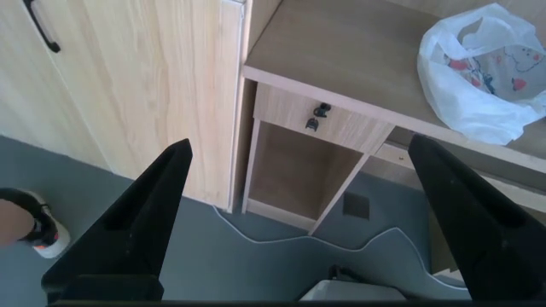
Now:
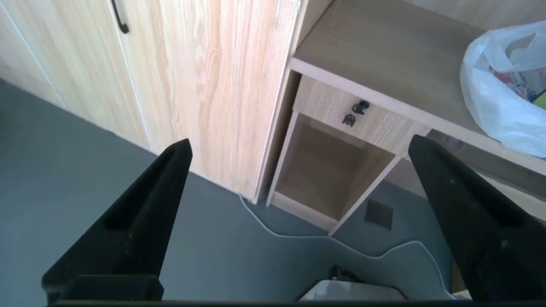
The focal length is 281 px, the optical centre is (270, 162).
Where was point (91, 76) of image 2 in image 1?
[29, 101]
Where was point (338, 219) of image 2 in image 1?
[316, 218]
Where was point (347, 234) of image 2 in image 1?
[327, 231]
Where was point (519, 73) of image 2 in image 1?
[473, 58]
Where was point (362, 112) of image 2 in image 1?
[324, 115]
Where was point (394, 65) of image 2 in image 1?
[352, 62]
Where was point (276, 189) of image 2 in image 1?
[250, 196]
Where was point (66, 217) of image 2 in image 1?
[23, 257]
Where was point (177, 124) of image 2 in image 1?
[135, 143]
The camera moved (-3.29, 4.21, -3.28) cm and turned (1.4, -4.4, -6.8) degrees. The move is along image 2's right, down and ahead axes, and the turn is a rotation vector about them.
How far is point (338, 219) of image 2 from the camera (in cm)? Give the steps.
Same point in image 1: (316, 218)
Lens distortion: small
Corrected for the turn = (316, 218) rotated by (-1.4, 4.4, 6.8) degrees = (331, 233)
Parallax in y = 233 - 219 = 14 px
Pixels from centre = 233 - 162 = 71 px
Depth = (focal length × move down - pixels from centre × move ahead) / parallax = (281 × 4.21 - 71 × (-3.28)) / 14 = (1183.01 - (-232.88)) / 14 = 1415.89 / 14 = 101.1 cm
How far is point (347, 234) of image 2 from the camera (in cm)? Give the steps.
Same point in image 1: (327, 231)
Lens distortion: small
Corrected for the turn = (327, 231) rotated by (-1.4, 4.4, 6.8) degrees = (341, 247)
Parallax in y = 247 - 234 = 13 px
Pixels from centre = 247 - 162 = 85 px
Depth = (focal length × move down - pixels from centre × move ahead) / parallax = (281 × 4.21 - 85 × (-3.28)) / 13 = (1183.01 - (-278.8)) / 13 = 1461.81 / 13 = 112.4 cm
